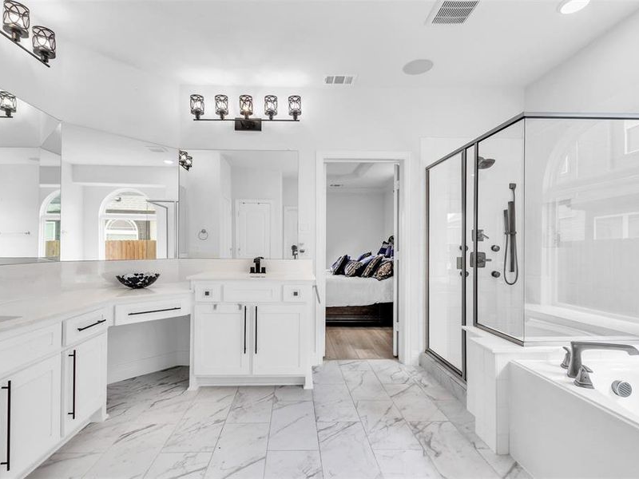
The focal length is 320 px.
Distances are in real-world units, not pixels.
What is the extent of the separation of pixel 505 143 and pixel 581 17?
3.39ft

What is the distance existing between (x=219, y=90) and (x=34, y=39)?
1409 millimetres

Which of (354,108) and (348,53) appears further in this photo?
(354,108)

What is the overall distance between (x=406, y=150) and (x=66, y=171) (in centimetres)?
289

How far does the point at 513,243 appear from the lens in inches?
88.5

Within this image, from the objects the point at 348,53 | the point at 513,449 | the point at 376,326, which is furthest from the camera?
the point at 376,326

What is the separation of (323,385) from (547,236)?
1.99 metres

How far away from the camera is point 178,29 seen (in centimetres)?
231

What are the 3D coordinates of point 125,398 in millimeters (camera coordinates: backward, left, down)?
(-2411, 1478, 1213)

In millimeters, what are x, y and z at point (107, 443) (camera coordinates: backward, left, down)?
(-1860, 1251, 1202)

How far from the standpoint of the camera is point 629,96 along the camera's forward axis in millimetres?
2320

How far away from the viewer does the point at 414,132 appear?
324cm

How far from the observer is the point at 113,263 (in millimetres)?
2698

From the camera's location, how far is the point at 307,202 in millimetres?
3168

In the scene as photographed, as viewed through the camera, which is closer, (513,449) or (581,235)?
(513,449)

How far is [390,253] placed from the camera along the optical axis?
17.5 feet

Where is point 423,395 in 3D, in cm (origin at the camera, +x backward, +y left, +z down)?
(-257, -81, 122)

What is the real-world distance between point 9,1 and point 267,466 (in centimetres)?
302

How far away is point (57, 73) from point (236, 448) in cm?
284

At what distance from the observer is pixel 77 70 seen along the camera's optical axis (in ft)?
7.94

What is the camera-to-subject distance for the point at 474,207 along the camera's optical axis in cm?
251

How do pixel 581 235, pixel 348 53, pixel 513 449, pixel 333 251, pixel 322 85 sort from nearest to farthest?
pixel 513 449 < pixel 581 235 < pixel 348 53 < pixel 322 85 < pixel 333 251

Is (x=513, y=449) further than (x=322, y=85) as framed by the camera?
No
